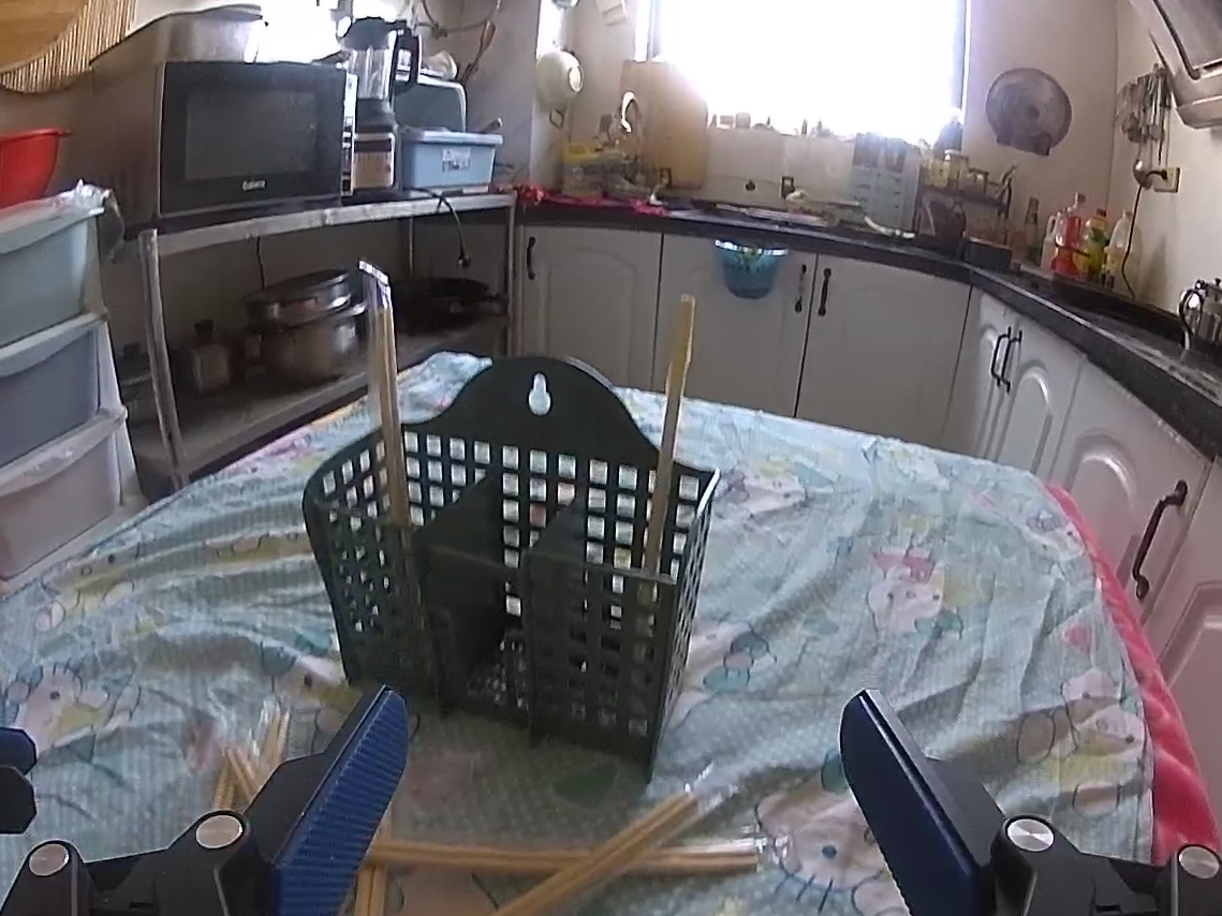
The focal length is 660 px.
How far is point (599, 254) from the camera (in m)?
1.699
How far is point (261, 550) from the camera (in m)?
0.425
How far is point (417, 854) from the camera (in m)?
0.226
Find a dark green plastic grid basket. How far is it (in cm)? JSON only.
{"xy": [513, 604], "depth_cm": 27.3}
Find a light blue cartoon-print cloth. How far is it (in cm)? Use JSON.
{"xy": [937, 580], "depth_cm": 43.5}
